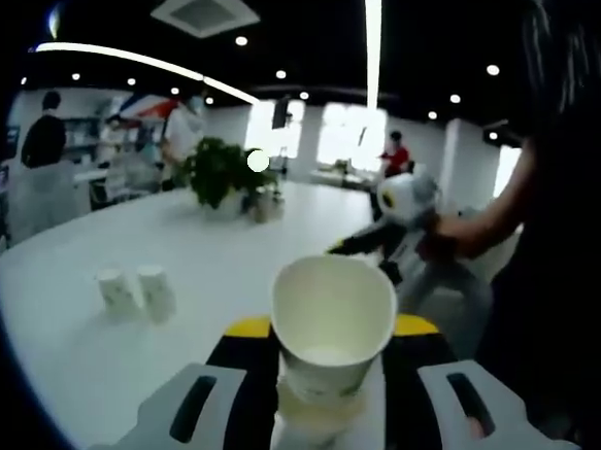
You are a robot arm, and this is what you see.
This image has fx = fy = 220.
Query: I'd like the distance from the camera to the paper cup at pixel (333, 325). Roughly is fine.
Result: 127 millimeters or so.
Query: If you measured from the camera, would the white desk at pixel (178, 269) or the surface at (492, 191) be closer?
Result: Going with the white desk at pixel (178, 269).
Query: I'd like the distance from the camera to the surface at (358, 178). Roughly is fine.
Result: Estimated at 3246 millimeters.
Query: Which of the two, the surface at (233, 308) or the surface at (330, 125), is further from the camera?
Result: Farther: the surface at (330, 125)
